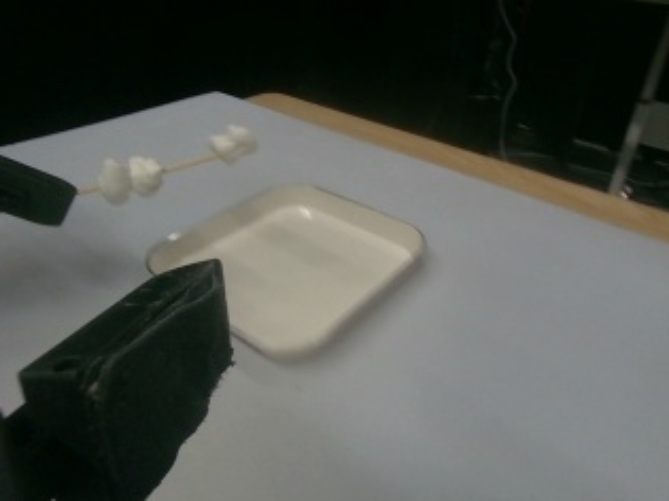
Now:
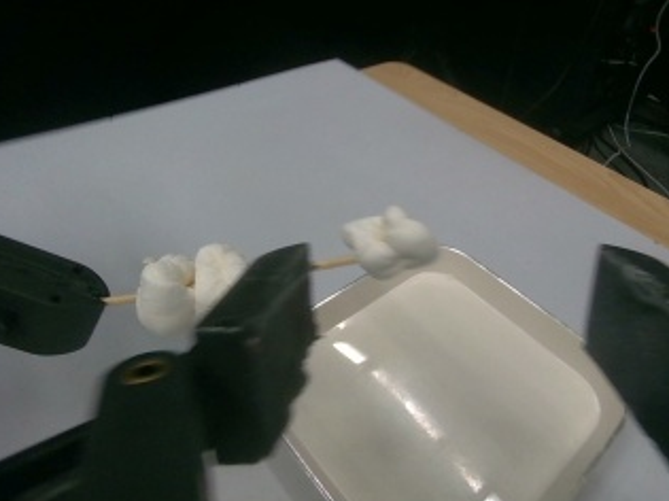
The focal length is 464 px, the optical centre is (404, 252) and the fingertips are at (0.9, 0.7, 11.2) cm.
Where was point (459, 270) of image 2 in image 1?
[313, 201]
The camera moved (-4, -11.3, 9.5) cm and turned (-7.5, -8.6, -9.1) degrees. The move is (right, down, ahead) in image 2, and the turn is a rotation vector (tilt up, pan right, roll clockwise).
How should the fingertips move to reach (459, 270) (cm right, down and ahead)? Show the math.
In image 1: (313, 201)
Lens distortion: small
With the camera's turn undone = (313, 201) rotated by (7.5, 8.6, 9.1) degrees = (396, 131)
Disparity in y = 131 - 270 = -139 px
Pixels from centre = 131 - 252 = -121 px
Depth = (focal length * move down - pixels from centre * move ahead) / disparity = (464 * (-11.3) - (-121) * 9.5) / (-139) = (-5243.2 - (-1149.5)) / (-139) = -4093.7 / (-139) = 29.5 cm
Right of the camera = (x - centre x) * depth / focal length = (459 - 404) * 29.5 / 464 = 3.5 cm
Down from the camera = (y - centre y) * depth / focal length = (270 - 252) * 29.5 / 464 = 1.1 cm
From the fingertips = (right, down, depth) - fingertips = (3.5, 1.1, 29.5) - (0.9, 0.7, 11.2) = (2.6, 0.4, 18.3) cm
Is that point where the fingertips would close? no
